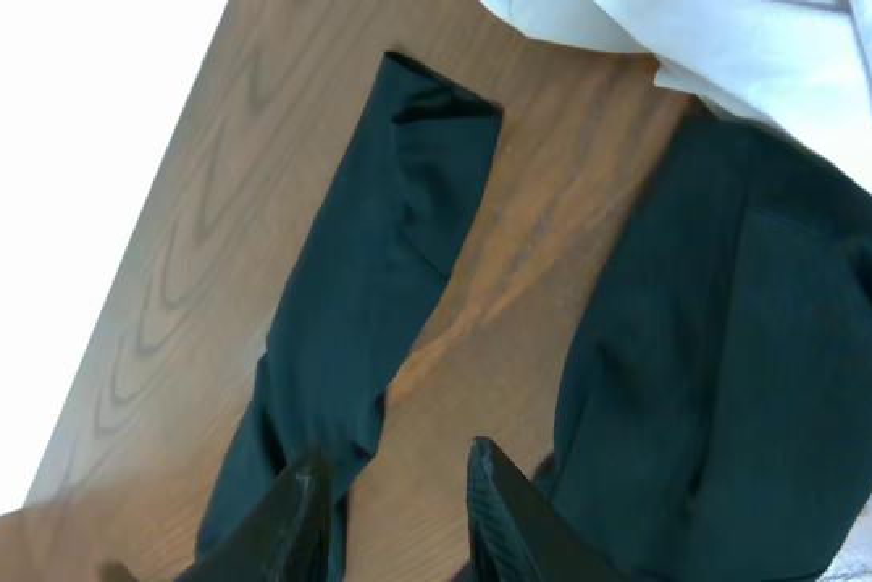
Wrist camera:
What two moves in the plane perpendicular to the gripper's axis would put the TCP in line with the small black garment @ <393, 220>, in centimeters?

Left 0.2 cm and down 2.1 cm.

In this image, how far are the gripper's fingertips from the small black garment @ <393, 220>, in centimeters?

Around 22.7 cm.

